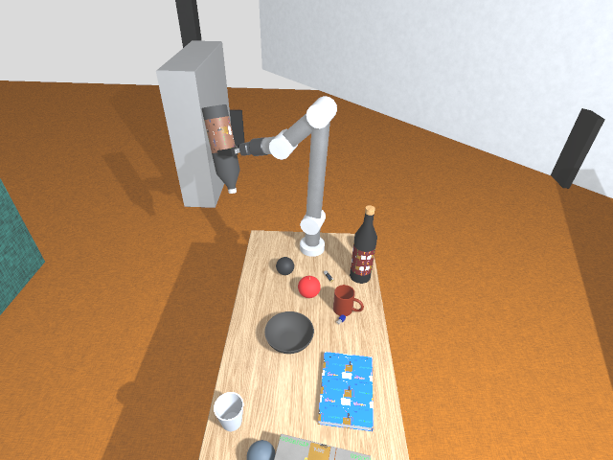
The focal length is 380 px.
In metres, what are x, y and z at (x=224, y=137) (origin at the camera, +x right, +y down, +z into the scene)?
(-0.285, -0.322, 1.329)

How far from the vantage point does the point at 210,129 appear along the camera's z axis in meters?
1.32

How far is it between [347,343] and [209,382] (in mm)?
951

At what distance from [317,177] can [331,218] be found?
1.62m

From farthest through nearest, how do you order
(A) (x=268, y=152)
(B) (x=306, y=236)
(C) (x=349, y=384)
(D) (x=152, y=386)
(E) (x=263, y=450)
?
(D) (x=152, y=386) → (B) (x=306, y=236) → (A) (x=268, y=152) → (C) (x=349, y=384) → (E) (x=263, y=450)

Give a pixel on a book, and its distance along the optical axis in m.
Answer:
[347,392], 1.019 m

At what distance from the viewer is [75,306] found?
85.00 inches

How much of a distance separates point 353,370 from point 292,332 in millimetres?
225

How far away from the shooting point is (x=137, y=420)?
1.66m

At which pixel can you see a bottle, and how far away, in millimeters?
[364, 249], 1268 millimeters

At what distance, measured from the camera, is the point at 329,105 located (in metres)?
1.13

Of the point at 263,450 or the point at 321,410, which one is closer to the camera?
the point at 263,450

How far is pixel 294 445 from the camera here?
0.86 metres

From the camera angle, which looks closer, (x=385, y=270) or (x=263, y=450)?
(x=263, y=450)

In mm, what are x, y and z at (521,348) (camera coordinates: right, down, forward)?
(1127, 620, 1999)

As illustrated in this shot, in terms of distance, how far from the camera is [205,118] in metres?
1.32

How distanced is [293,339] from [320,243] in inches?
17.04

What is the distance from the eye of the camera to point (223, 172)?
53.64 inches

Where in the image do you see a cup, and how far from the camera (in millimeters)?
(229, 410), 980 millimeters

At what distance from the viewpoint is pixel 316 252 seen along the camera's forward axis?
1460mm

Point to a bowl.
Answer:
[289, 332]
